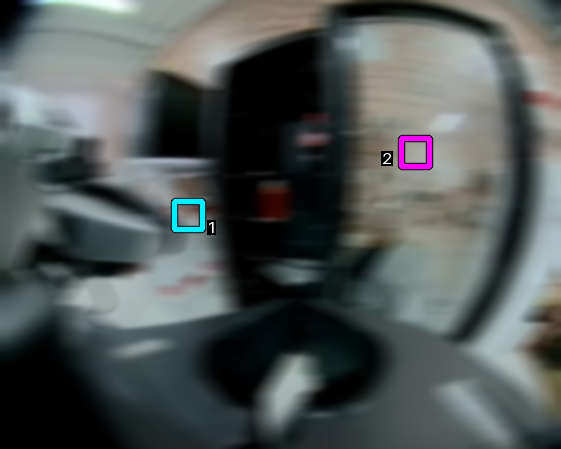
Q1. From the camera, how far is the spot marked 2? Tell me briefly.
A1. Approximately 17.9 inches.

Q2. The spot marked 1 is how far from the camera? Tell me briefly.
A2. Somewhere near 22.6 inches.

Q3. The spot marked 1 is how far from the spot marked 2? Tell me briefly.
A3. Around 38.1 inches, point to point.

